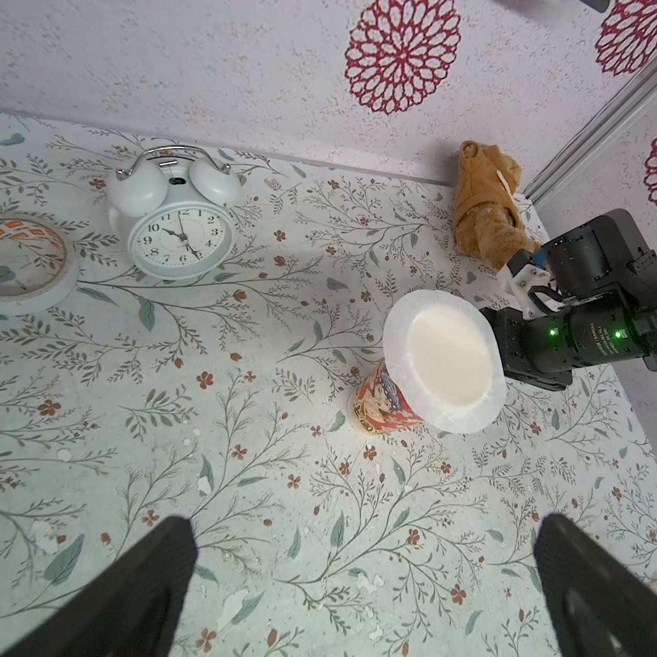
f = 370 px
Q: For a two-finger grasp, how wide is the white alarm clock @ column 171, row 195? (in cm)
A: 11cm.
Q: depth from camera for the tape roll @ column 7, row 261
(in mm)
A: 347mm.
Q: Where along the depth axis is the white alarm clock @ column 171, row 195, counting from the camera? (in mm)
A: 325mm.
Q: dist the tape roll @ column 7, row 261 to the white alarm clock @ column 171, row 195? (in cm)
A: 18cm.
